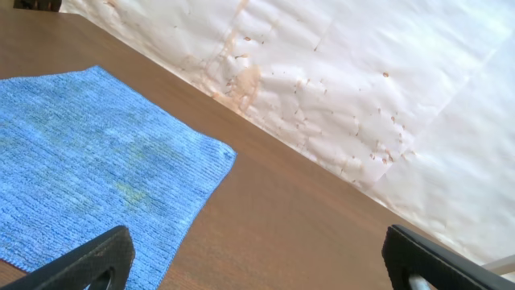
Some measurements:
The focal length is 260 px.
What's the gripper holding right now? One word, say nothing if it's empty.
Nothing
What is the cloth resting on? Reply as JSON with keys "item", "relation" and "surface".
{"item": "cloth", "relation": "on", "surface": "brown tabletop"}
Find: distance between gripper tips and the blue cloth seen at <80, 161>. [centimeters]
28.1 cm
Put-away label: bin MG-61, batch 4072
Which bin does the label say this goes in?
It goes in bin MG-61.
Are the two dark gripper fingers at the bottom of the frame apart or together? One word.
Apart
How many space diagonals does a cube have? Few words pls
Four space diagonals
